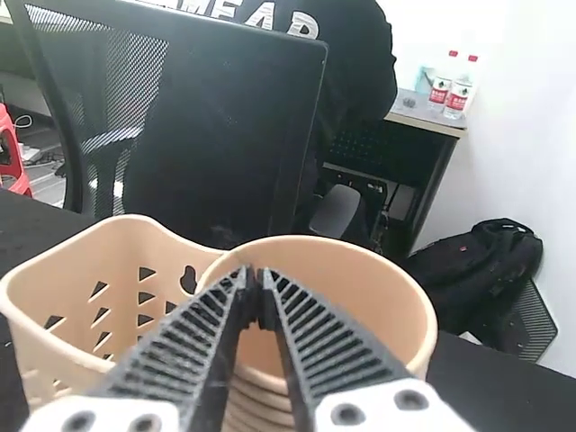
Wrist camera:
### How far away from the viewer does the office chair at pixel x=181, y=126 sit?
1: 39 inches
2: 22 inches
2: 22 inches

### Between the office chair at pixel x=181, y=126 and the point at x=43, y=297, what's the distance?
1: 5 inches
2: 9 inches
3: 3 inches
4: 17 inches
4: 17 inches

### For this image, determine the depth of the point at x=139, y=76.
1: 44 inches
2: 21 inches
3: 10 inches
2: 21 inches

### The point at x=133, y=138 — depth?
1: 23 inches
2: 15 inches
1: 23 inches

